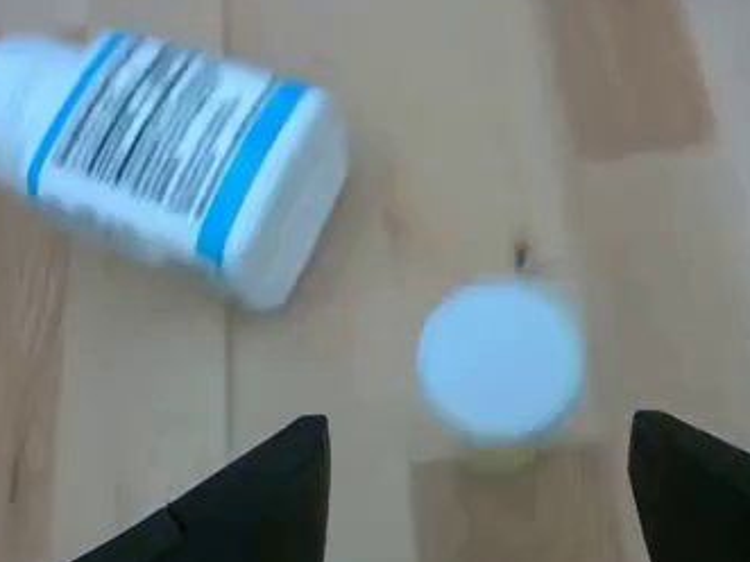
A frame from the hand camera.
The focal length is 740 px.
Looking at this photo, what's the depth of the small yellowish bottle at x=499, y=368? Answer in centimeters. I'd estimate 11.5 centimeters.
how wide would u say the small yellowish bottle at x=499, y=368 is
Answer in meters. I'd say 0.026 meters.
